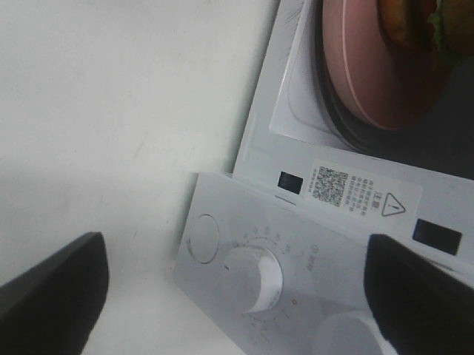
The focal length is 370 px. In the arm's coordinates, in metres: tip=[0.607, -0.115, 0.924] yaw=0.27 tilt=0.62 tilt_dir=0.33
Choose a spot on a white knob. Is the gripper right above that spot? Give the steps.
White knob: at (256, 277)
Going straight down, the gripper lands at: (85, 141)
Error right in the image ≈ 0.054 m
Error up in the image ≈ -0.062 m
Image right, in the arm's axes = (cos(yaw), sin(yaw)) = (cos(0.27), sin(0.27)) = (0.964, 0.267)
Image up, in the arm's axes = (-sin(yaw), cos(yaw)) = (-0.267, 0.964)
Move = error right * image right + error up * image up = 0.054 * (0.964, 0.267) + (-0.062) * (-0.267, 0.964) = (0.069, -0.045) m
Target = tip + move = (0.607, -0.115) + (0.069, -0.045) = (0.676, -0.160) m
Distance to move = sqrt(0.069^2 + (-0.045)^2) = 0.082 m
Lined up (within 0.02 m)? 0.082 >= 0.02, so no
